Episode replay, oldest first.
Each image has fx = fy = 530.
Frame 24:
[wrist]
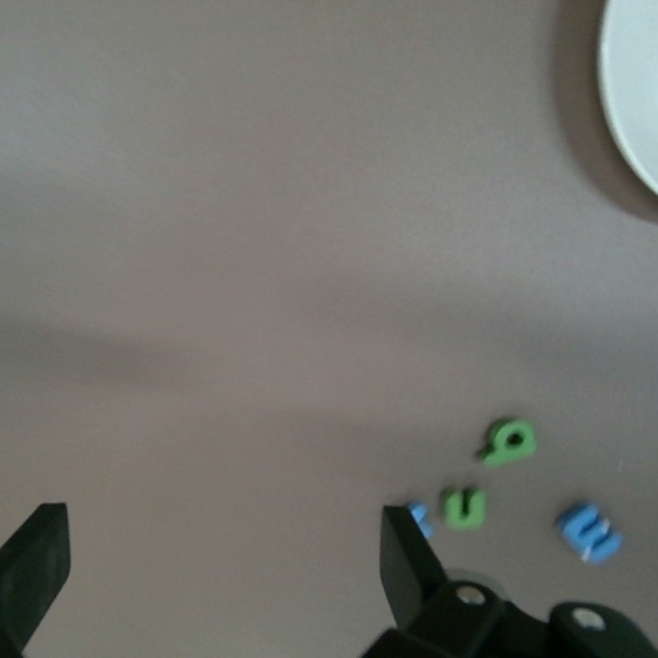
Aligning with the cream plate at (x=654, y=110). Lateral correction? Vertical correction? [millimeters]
right by 217 mm, up by 169 mm

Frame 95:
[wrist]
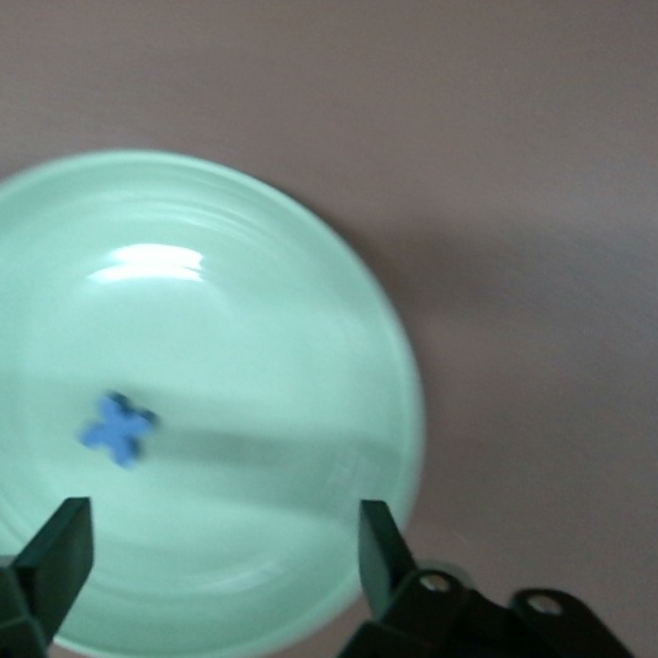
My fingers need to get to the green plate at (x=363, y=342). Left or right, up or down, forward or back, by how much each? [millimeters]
right by 48 mm, up by 57 mm, forward by 32 mm

